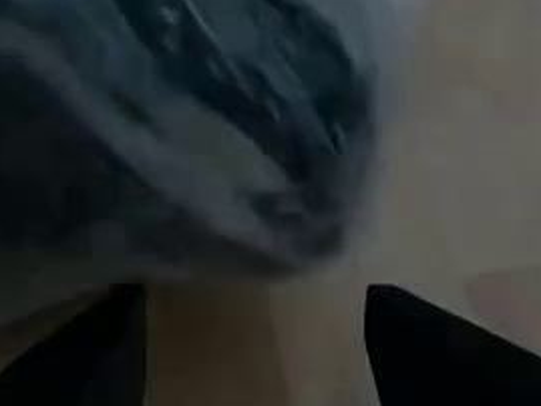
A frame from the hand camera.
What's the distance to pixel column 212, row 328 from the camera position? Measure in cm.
14.3cm.
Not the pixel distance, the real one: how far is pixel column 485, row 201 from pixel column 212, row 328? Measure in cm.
7.0cm.
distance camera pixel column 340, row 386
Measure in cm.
13.8cm.
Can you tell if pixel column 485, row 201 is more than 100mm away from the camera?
Yes.
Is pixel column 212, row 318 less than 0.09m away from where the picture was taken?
No.
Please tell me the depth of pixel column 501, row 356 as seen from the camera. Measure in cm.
8.1cm.
